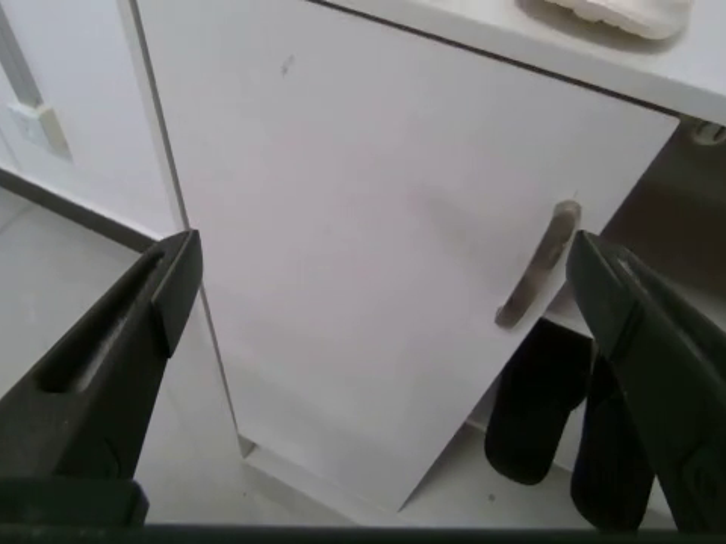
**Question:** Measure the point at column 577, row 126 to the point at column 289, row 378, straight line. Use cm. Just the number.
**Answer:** 39.5

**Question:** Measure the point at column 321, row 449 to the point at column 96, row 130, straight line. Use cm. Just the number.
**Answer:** 69.2

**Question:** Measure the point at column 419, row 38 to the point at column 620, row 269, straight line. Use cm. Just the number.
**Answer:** 15.1

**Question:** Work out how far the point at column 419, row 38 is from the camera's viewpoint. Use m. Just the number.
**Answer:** 0.216

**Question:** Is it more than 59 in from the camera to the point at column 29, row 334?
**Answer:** no

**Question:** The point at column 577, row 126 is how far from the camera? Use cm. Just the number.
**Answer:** 21.7

